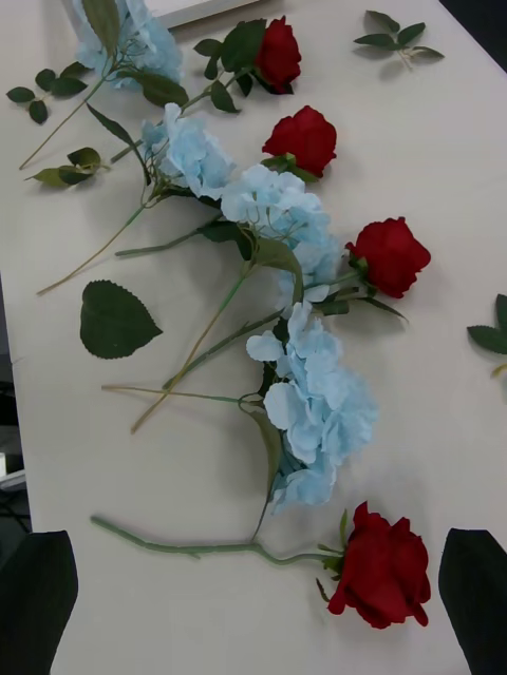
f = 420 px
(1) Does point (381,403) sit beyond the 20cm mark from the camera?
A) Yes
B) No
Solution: A
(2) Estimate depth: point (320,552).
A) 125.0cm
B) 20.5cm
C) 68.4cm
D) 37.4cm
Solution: D
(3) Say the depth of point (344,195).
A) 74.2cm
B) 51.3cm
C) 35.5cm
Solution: B
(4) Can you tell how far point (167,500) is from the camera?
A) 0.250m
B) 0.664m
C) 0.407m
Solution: C
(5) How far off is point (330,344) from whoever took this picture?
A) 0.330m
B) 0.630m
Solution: A
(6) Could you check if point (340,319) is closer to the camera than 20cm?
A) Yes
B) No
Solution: B
